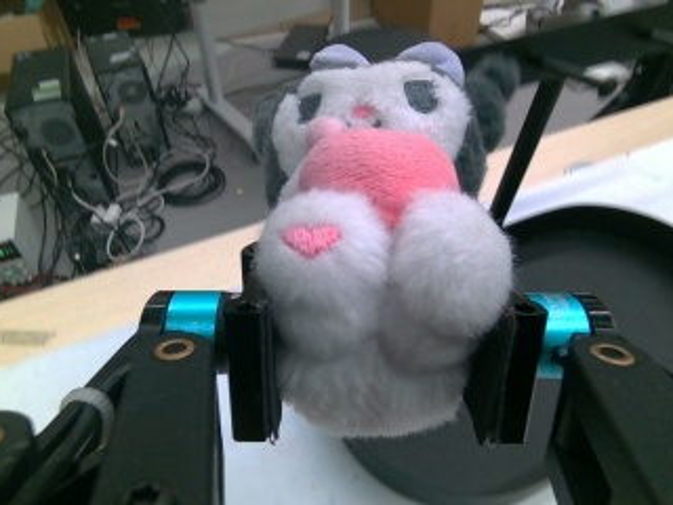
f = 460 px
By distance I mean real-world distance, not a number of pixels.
Q: distance from pixel [634, 381] to pixel [51, 83]?
A: 1515 millimeters
Q: distance from pixel [95, 171] to pixel [423, 85]?
A: 1430 millimeters
Q: distance from pixel [93, 402] to pixel [175, 68]?
A: 2351 millimeters
Q: In this photo, does pixel [524, 274] lie less than 180 millimeters from the point the shot was taken from? True or false?
A: false
Q: Distance from camera to pixel [51, 83] minus distance to pixel [634, 381]: what is it?
A: 1168 millimeters
Q: Of pixel [93, 402] and pixel [175, 68], which one is farther from the camera?
A: pixel [175, 68]
Q: Tell me the distance between the camera and pixel [95, 171].
A: 1311 millimeters
